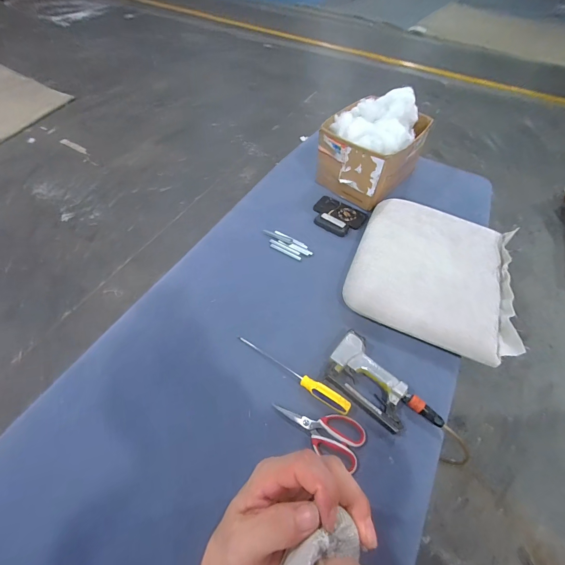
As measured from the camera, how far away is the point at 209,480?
56.0cm

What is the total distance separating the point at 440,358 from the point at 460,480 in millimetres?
841

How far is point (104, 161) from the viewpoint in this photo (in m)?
2.30

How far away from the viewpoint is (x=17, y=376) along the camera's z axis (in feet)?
4.44

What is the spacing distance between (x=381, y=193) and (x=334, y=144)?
216 mm

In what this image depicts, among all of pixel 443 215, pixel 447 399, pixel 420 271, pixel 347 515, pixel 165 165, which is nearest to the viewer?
pixel 347 515

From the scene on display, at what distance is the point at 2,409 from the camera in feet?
4.25

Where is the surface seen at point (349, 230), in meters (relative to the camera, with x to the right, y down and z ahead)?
(0.208, -0.161, 0.925)

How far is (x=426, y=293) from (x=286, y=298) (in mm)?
348

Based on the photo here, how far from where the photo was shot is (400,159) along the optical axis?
87.5cm

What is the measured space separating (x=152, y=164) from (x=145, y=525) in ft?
8.00

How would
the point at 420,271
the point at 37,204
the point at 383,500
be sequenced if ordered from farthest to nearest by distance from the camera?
1. the point at 37,204
2. the point at 420,271
3. the point at 383,500

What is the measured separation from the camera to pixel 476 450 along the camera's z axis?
122.0 cm

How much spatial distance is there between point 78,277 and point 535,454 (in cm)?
238.2

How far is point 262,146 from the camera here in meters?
2.42

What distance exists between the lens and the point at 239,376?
65.7 centimetres

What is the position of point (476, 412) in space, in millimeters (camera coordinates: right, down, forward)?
(849, 569, 1296)

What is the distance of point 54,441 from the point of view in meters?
0.58

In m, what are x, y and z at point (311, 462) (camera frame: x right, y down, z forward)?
(0.022, 0.138, 0.229)

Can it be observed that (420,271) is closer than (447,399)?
No

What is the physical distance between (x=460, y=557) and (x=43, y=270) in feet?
7.60

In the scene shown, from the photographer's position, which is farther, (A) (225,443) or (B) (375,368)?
(B) (375,368)

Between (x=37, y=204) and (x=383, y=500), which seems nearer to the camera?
(x=383, y=500)
